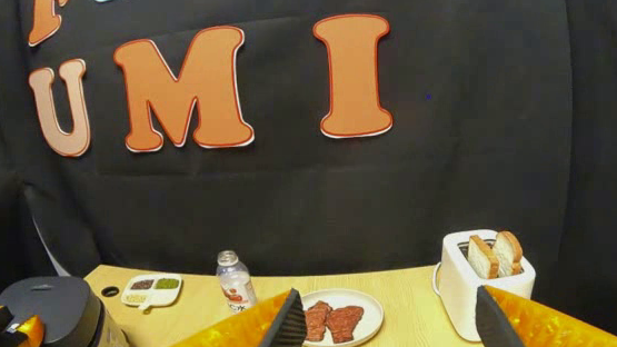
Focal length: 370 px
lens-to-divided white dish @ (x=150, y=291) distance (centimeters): 82.1
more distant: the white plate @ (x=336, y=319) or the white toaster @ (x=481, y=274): white plate
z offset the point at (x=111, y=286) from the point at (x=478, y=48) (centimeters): 17.5
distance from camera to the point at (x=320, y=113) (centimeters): 78.2
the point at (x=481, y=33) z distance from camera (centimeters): 67.8
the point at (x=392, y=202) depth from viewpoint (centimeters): 82.8
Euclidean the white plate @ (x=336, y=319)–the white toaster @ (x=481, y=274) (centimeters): 31.0
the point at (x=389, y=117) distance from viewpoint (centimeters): 76.5
